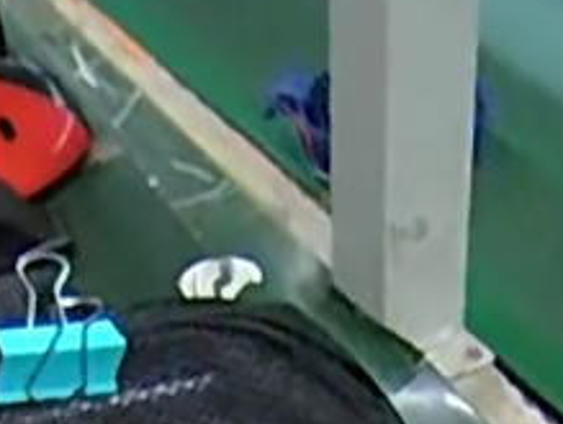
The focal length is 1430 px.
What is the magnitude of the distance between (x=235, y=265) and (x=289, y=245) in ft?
0.085

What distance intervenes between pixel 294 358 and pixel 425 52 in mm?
113

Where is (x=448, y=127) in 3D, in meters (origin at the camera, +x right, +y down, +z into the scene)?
(0.059, -0.030, 0.513)

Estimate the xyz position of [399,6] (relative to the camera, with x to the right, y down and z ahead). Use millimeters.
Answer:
(39, -68, 474)

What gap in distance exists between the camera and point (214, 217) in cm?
64.2

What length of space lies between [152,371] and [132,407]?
0.014 meters

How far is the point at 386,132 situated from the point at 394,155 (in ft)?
0.034

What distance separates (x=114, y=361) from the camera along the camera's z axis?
17.94 inches

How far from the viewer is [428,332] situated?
1.821ft

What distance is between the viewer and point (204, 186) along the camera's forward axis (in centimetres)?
65.6

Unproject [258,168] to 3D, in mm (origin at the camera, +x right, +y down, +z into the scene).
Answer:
(-11, -20, 665)

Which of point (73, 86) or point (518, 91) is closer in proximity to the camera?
point (518, 91)

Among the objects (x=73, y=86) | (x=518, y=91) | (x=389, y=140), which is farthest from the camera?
(x=73, y=86)

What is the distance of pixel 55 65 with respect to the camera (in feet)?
2.508

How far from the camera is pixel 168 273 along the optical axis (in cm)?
62.1

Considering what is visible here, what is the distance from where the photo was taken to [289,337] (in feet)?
1.566

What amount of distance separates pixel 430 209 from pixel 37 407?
165mm

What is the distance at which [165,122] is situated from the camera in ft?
2.303

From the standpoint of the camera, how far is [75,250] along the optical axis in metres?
0.646

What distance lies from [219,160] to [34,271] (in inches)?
8.74

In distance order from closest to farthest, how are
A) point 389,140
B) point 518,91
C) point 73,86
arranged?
point 389,140, point 518,91, point 73,86
